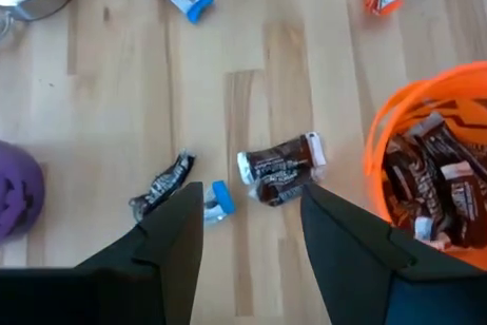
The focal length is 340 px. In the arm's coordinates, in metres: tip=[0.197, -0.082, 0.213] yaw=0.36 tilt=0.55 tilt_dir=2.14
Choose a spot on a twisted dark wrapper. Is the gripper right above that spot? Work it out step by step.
Twisted dark wrapper: at (163, 185)
Going straight down, the gripper lands at: (263, 200)
Gap right in the picture ~ -0.094 m
Gap up in the picture ~ 0.015 m
Picture right, in the arm's axes = (cos(yaw), sin(yaw)) = (cos(0.36), sin(0.36)) = (0.936, 0.352)
Picture up, in the arm's axes = (-sin(yaw), cos(yaw)) = (-0.352, 0.936)
Move = gap right * picture right + gap up * picture up = -0.094 * (0.936, 0.352) + 0.015 * (-0.352, 0.936) = (-0.093, -0.019) m
Target = tip + move = (0.197, -0.082) + (-0.093, -0.019) = (0.104, -0.101) m
Distance to move = sqrt((-0.093)**2 + (-0.019)**2) = 0.095 m
Lined up (within 0.02 m)? 0.095 >= 0.02, so no
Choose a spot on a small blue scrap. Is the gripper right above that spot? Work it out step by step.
Small blue scrap: at (219, 202)
Going straight down, the gripper lands at: (263, 200)
Gap right in the picture ~ -0.040 m
Gap up in the picture ~ -0.001 m
Picture right, in the arm's axes = (cos(yaw), sin(yaw)) = (cos(0.36), sin(0.36)) = (0.936, 0.352)
Picture up, in the arm's axes = (-sin(yaw), cos(yaw)) = (-0.352, 0.936)
Move = gap right * picture right + gap up * picture up = -0.040 * (0.936, 0.352) + (-0.001) * (-0.352, 0.936) = (-0.037, -0.015) m
Target = tip + move = (0.197, -0.082) + (-0.037, -0.015) = (0.160, -0.097) m
Distance to move = sqrt((-0.037)**2 + (-0.015)**2) = 0.040 m
Lined up (within 0.02 m)? 0.040 >= 0.02, so no
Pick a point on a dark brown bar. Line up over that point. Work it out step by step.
Dark brown bar: at (281, 163)
Going straight down, the gripper lands at: (263, 200)
Gap right in the picture ~ 0.018 m
Gap up in the picture ~ 0.035 m
Picture right, in the arm's axes = (cos(yaw), sin(yaw)) = (cos(0.36), sin(0.36)) = (0.936, 0.352)
Picture up, in the arm's axes = (-sin(yaw), cos(yaw)) = (-0.352, 0.936)
Move = gap right * picture right + gap up * picture up = 0.018 * (0.936, 0.352) + 0.035 * (-0.352, 0.936) = (0.005, 0.039) m
Target = tip + move = (0.197, -0.082) + (0.005, 0.039) = (0.202, -0.043) m
Distance to move = sqrt(0.005**2 + 0.039**2) = 0.039 m
Already lined up (within 0.02 m)? 0.039 >= 0.02, so no
